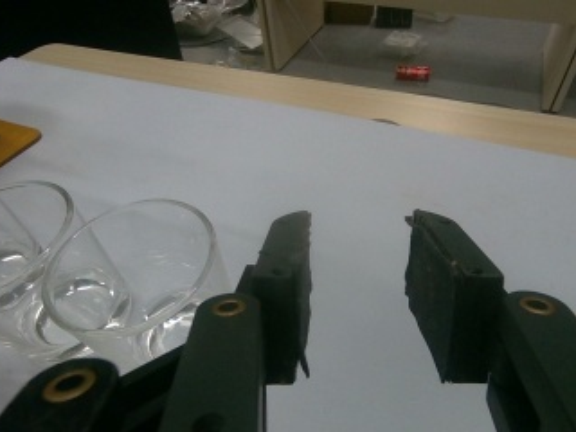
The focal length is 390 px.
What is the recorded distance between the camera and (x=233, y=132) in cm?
38.2

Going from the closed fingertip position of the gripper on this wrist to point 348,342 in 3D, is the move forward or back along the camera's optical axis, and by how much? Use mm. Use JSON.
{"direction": "forward", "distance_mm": 115}

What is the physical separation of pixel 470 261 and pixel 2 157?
439 millimetres

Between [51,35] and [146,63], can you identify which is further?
[51,35]

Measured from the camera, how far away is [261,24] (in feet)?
5.62

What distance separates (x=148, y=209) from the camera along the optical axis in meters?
0.20

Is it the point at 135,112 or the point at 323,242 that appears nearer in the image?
the point at 323,242

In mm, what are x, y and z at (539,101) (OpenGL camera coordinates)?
(1033, 472, -1510)

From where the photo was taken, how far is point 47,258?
18.5cm

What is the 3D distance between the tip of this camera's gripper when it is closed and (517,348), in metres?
0.06

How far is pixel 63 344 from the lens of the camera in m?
0.23

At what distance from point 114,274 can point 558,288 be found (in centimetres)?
26.1

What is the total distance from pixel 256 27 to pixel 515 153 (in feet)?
6.51

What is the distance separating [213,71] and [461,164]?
0.35 m

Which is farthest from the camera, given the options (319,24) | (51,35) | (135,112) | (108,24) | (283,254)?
(319,24)

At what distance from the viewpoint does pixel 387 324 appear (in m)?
0.23

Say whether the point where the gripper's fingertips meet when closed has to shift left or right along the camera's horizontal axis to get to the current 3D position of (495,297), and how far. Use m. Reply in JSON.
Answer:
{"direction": "right", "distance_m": 0.018}

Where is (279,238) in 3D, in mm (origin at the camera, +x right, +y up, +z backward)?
(-2, -5, -91)

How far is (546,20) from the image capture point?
4.163 feet

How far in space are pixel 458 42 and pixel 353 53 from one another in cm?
54.9

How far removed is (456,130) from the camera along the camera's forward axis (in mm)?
383

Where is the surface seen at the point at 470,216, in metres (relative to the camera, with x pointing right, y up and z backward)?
(0.135, -0.001, -0.277)

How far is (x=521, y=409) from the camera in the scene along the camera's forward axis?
6.1 centimetres

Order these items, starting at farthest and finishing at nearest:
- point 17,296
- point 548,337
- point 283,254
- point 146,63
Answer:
point 146,63, point 17,296, point 283,254, point 548,337

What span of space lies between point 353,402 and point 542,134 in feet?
1.06

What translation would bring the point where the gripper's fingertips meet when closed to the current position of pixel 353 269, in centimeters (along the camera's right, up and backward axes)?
(2.5, -2.9, -14.9)

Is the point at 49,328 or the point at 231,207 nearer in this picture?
the point at 49,328
